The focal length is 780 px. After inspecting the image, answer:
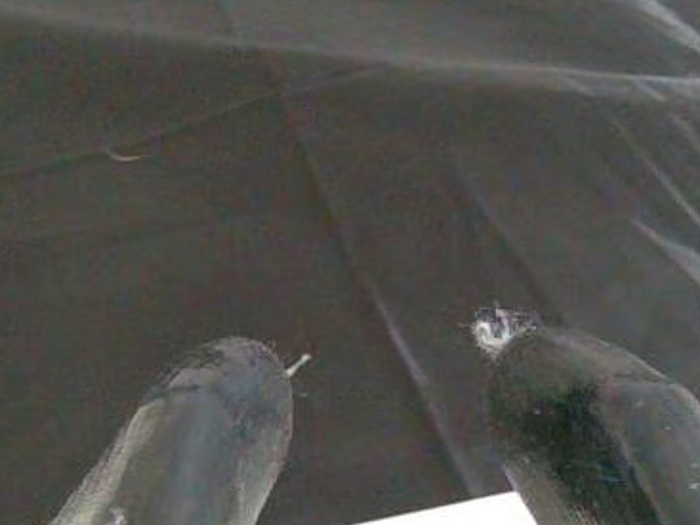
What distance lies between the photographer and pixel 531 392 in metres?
0.086

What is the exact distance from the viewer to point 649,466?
2.56 inches

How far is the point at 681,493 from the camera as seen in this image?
62 mm

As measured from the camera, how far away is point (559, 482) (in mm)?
78

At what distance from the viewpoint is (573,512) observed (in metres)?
0.075

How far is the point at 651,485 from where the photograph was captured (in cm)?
6.4

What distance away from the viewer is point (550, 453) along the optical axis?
80 millimetres

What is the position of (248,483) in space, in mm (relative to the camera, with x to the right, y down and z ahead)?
(-10, 22, 74)

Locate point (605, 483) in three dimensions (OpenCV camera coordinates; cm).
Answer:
(2.3, 2.0, 6.8)

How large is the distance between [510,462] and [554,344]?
1.8cm

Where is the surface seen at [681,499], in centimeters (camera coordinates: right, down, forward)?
(2.7, 1.9, 6.2)

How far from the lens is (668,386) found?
0.073 metres

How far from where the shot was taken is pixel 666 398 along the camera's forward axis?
71 mm
